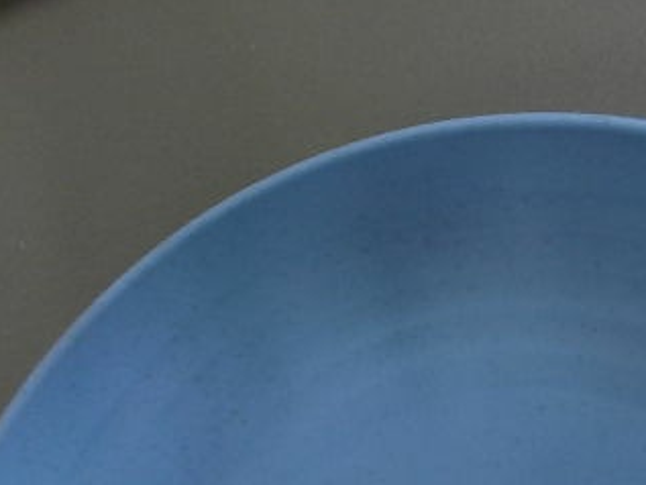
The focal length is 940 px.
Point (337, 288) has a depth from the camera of 19 cm.
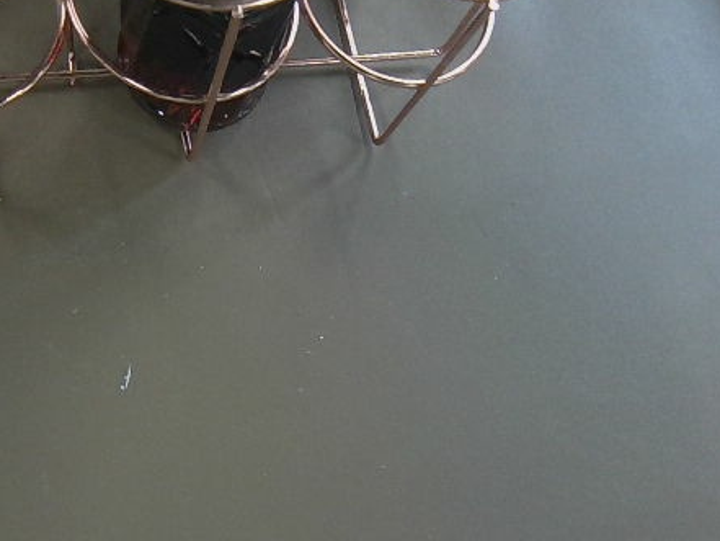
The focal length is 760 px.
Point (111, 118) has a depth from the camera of 33 cm.
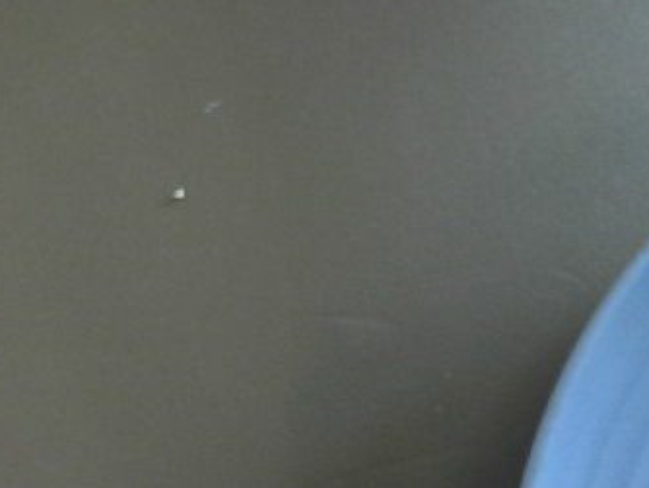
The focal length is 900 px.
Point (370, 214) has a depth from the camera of 18 cm.
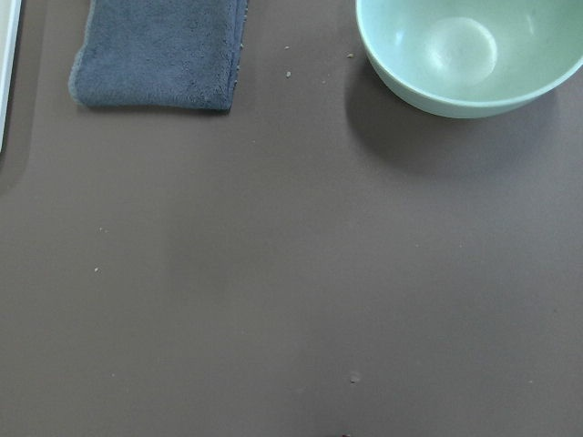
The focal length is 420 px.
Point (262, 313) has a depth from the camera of 27 cm.
